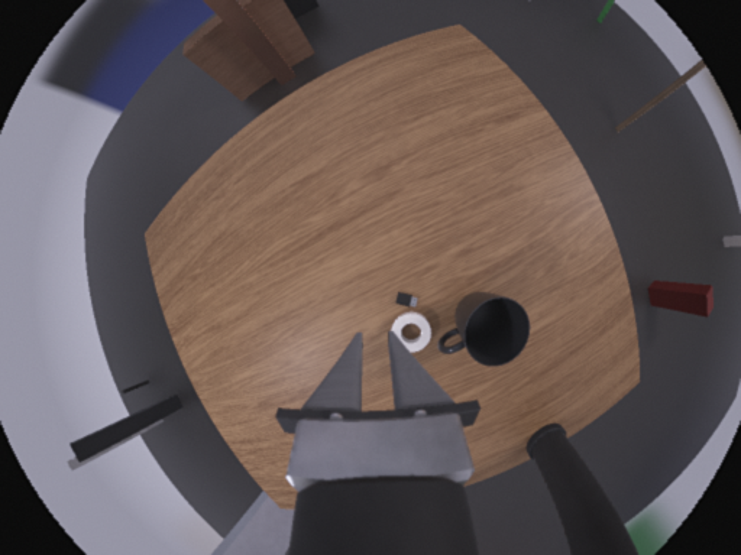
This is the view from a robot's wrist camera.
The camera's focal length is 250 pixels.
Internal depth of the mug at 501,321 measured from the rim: 103 millimeters
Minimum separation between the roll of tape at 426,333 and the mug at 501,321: 19 millimeters
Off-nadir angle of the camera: 11°
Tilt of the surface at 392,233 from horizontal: 0°
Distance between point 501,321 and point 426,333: 120 millimeters
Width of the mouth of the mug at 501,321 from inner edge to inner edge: 82 millimeters
